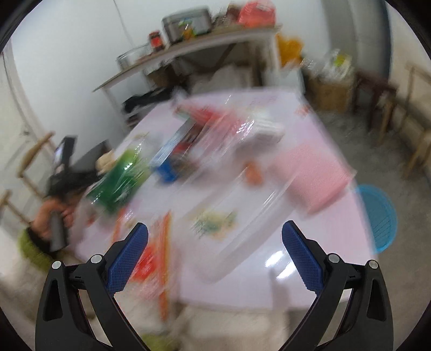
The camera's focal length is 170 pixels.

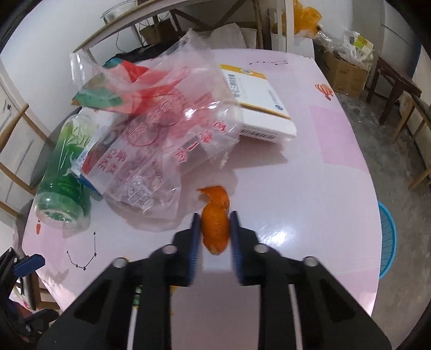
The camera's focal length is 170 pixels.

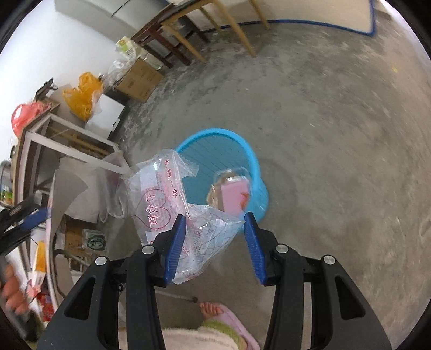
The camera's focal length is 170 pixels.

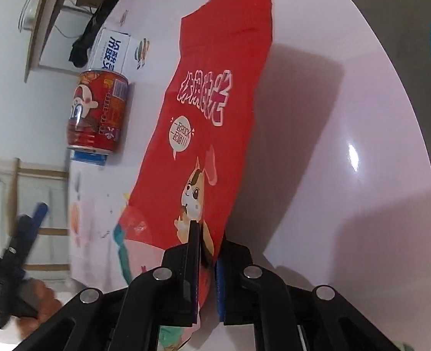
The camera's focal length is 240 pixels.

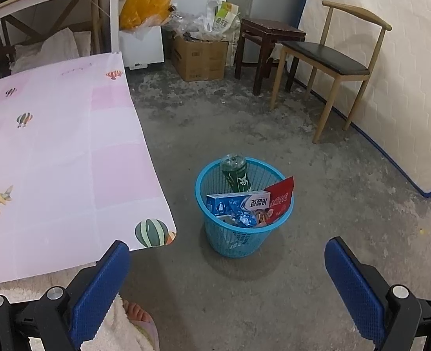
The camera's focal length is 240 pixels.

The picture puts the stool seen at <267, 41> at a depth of 119.9 cm.
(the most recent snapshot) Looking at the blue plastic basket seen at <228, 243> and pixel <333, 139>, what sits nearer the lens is the blue plastic basket seen at <228, 243>.
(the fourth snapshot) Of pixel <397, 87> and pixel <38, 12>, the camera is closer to pixel <397, 87>.
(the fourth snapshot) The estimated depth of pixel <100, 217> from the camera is 29.6 cm.
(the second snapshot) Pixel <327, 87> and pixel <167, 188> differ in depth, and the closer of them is pixel <167, 188>.
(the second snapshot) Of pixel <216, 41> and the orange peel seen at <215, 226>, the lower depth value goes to the orange peel seen at <215, 226>.
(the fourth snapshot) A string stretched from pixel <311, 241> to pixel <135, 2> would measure 46.2 cm.
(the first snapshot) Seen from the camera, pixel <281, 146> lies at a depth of 29.4 cm.
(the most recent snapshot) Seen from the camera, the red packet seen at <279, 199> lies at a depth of 63.2 cm.
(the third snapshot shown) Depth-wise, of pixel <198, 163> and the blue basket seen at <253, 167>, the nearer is the blue basket seen at <253, 167>.
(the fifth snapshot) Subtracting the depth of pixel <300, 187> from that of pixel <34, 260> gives -76.3 cm.
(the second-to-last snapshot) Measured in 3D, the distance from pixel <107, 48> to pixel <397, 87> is 34.7 cm.
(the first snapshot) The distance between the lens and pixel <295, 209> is 20.1 cm.
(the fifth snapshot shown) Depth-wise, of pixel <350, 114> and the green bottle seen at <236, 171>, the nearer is the green bottle seen at <236, 171>.
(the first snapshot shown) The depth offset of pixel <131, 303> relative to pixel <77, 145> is -97.5 cm.
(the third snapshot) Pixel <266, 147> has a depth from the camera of 49.8 cm.
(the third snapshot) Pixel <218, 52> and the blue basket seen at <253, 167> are 96.7 cm apart.
